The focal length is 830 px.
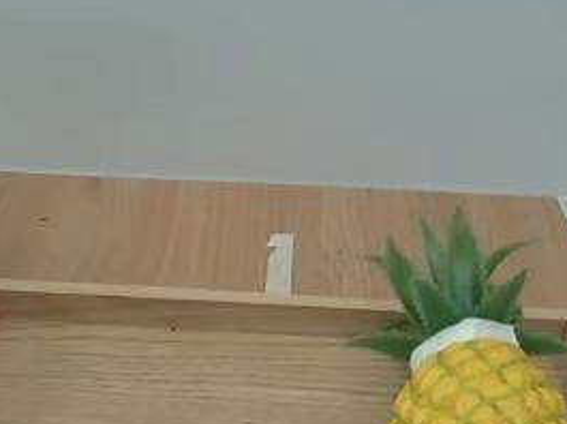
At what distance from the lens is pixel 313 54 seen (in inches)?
18.08

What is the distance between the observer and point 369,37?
0.45m

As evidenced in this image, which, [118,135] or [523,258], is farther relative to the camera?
[118,135]

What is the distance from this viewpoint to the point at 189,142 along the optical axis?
48.8cm

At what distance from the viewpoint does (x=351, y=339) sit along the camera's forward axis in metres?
0.35

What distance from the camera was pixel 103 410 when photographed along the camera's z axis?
306mm

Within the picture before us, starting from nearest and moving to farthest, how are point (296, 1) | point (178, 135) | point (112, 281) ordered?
point (112, 281)
point (296, 1)
point (178, 135)

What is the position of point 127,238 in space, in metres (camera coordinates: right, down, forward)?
(-0.081, 0.015, 0.435)

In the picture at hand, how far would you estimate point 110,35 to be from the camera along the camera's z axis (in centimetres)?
46.0

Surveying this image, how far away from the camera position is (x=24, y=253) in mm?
419

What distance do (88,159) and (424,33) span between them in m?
0.20

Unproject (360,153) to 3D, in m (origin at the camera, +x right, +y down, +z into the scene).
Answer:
(0.045, -0.033, 0.486)

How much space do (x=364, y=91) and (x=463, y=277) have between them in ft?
0.65

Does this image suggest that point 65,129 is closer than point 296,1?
No

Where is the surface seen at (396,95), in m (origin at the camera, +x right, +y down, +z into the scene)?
(0.063, -0.063, 0.468)

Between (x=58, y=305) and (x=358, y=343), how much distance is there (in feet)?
0.42

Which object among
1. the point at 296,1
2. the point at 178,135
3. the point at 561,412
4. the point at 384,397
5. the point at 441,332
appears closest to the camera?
the point at 561,412

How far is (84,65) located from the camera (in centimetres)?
46.9

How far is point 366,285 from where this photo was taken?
0.40 meters

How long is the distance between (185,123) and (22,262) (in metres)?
0.12

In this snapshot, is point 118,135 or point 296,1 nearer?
point 296,1

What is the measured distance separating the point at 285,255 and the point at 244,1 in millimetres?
134

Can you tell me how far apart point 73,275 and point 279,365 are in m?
0.13
